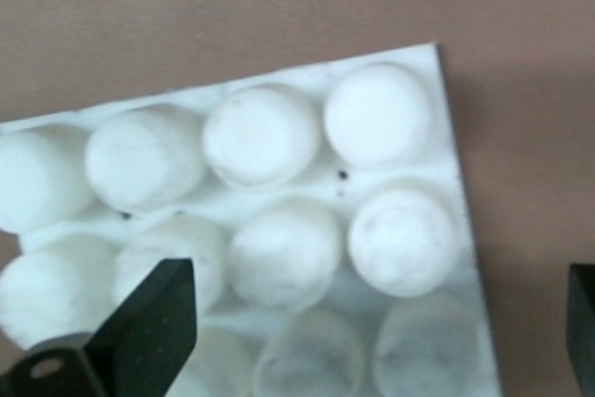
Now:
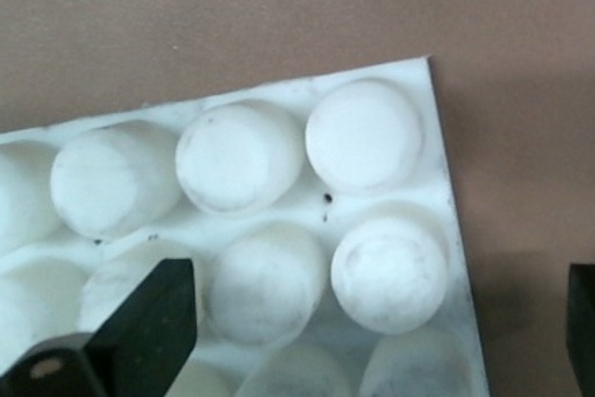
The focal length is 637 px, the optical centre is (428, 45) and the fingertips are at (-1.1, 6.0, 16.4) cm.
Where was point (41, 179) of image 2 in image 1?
[77, 158]
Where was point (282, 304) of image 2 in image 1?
[303, 271]
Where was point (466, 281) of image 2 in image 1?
[472, 250]
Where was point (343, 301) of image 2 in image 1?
[360, 267]
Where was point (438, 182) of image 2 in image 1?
[447, 159]
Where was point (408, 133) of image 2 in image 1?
[419, 113]
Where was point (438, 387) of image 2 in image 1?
[448, 346]
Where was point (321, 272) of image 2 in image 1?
[338, 242]
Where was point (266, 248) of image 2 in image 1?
[288, 220]
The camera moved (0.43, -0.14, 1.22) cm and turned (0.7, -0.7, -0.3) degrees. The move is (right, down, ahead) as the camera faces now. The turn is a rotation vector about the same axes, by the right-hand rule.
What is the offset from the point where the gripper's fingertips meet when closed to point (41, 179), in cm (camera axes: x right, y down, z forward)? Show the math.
Same point in image 1: (77, 158)
Lens distortion: small
Corrected for the turn = (77, 158) rotated by (-0.7, 0.7, 0.3) degrees = (86, 163)
Shift in x = 86 - 41 = 45 px
Pixels from centre = 86 - 428 = -342 px
Depth = (focal length * move right - pixels from centre * move ahead) / shift = (637 * 0.43 - (-342) * 1.22) / 45 = (273.91 - (-417.24)) / 45 = 691.15 / 45 = 15.4 cm
Right of the camera: about -9.5 cm
Down from the camera: about 3.3 cm
Offset = (right, down, depth) - fingertips = (-9.5, 3.3, 15.4) - (-1.1, 6.0, 16.4) = (-8.4, -2.7, -1.0) cm
Would the fingertips close on that exact spot? no
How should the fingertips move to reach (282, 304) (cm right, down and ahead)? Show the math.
Same point in image 1: (303, 271)
Lens distortion: small
Corrected for the turn = (303, 271) rotated by (-0.7, 0.7, 0.3) degrees = (309, 279)
Shift in x = 309 - 282 = 27 px
Pixels from centre = 309 - 428 = -119 px
Depth = (focal length * move right - pixels from centre * move ahead) / shift = (637 * 0.43 - (-119) * 1.22) / 27 = (273.91 - (-145.18)) / 27 = 419.09 / 27 = 15.5 cm
Right of the camera = (x - centre x) * depth / focal length = (282 - 428) * 15.5 / 637 = -3.6 cm
Down from the camera = (y - centre y) * depth / focal length = (304 - 45) * 15.5 / 637 = 6.3 cm
Offset = (right, down, depth) - fingertips = (-3.6, 6.3, 15.5) - (-1.1, 6.0, 16.4) = (-2.5, 0.3, -0.9) cm
Would the fingertips close on that exact spot? maybe
